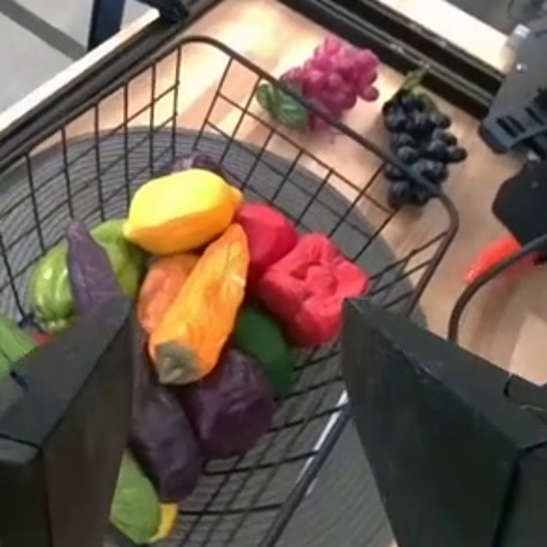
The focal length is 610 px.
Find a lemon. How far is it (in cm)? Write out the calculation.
Position in the image: (180, 210)
Edge pixels: (159, 254), (202, 168)
Span in pixels = sqrt((202 - 159)^2 + (254 - 168)^2) = 96 px
Real span: about 6.2 cm
Depth = focal length * real span / span in pixels = 610 * 6.2 / 96 = 39.4 cm
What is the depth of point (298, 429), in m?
0.403
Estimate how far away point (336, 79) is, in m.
0.548
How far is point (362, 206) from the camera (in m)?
0.530
